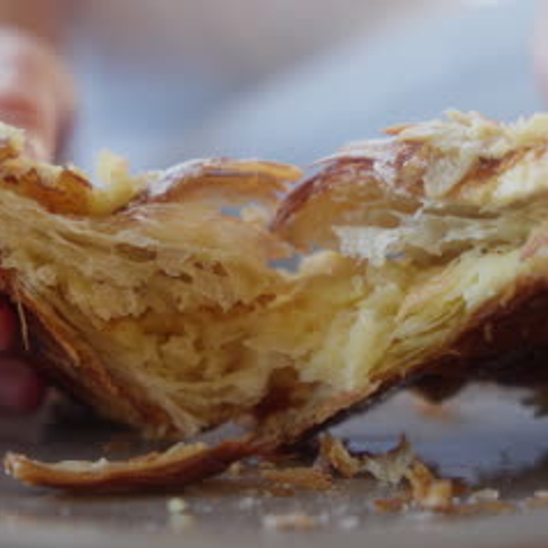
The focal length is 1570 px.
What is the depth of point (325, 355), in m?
0.363
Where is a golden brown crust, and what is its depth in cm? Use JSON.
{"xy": [132, 470], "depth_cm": 31.6}
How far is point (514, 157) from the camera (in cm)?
32.4
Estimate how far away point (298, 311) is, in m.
0.374
